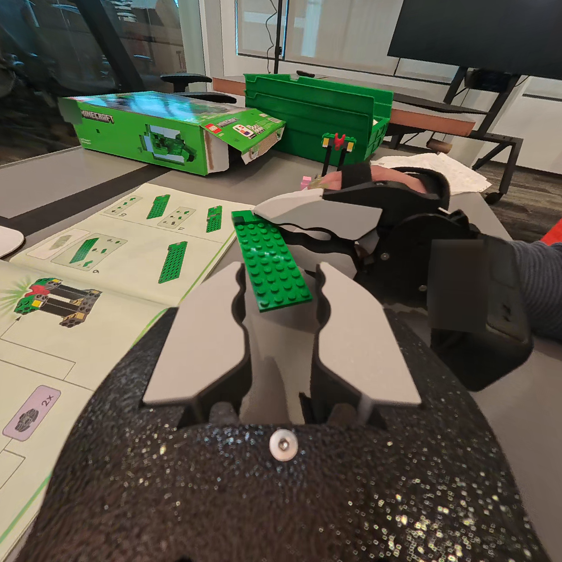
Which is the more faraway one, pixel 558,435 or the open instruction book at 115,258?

open instruction book at 115,258

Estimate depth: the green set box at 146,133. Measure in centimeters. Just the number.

38.8

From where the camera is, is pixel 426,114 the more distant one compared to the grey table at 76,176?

yes

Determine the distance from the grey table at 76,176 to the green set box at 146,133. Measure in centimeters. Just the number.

12.6

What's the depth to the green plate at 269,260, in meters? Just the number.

0.156

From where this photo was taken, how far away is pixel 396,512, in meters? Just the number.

0.041

